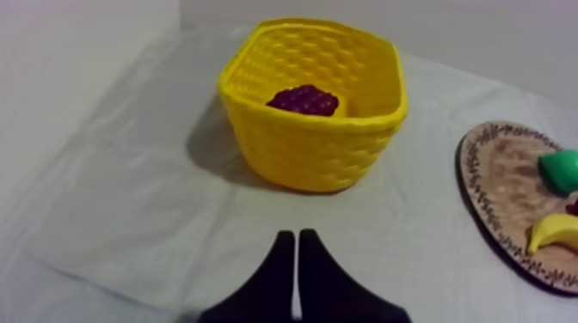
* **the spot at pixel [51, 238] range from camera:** 0.307 m
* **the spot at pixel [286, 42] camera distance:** 0.478 m
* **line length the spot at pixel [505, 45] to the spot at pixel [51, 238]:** 0.858 m
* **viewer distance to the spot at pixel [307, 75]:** 0.516 m
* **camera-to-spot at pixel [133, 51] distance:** 0.555 m
